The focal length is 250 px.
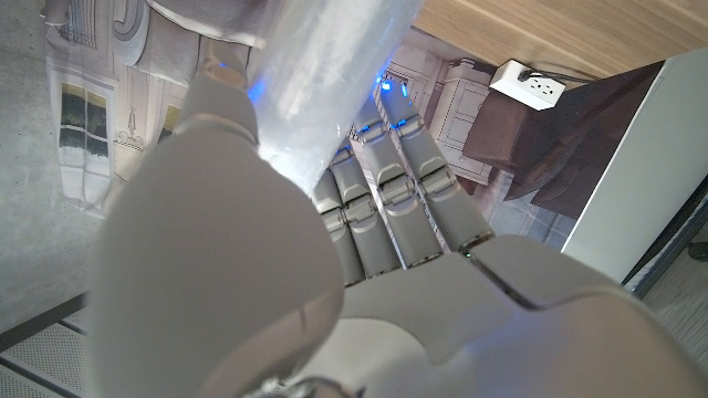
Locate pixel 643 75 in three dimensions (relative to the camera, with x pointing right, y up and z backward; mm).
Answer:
(674, 278, -567)

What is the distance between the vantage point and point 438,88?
67.2cm

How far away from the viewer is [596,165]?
0.648m

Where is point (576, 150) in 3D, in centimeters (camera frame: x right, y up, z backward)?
(60.6, 13.8, -65.8)

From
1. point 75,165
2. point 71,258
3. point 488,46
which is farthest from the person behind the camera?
point 71,258

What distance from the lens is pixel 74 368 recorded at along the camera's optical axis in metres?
1.023

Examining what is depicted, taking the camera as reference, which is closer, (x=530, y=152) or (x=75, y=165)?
(x=530, y=152)

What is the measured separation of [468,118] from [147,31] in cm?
96.5

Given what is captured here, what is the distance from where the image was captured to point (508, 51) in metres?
0.551

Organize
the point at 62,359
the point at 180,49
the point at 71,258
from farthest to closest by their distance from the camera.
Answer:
1. the point at 71,258
2. the point at 62,359
3. the point at 180,49

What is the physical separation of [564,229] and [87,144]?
151.4 cm

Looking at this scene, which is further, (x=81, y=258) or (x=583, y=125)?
(x=81, y=258)

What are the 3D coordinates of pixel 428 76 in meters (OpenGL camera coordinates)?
(0.213, 0.325, -0.668)

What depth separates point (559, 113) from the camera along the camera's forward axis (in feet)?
2.134

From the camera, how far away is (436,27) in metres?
0.595

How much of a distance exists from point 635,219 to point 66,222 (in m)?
2.694

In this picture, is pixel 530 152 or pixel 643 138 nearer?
pixel 530 152

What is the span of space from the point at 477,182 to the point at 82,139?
4.206 feet

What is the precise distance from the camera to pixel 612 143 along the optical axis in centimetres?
62.6

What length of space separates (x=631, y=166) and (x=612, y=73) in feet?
3.854

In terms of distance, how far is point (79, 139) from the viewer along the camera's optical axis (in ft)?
2.721

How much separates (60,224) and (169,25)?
0.951 m

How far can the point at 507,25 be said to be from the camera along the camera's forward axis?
474 mm
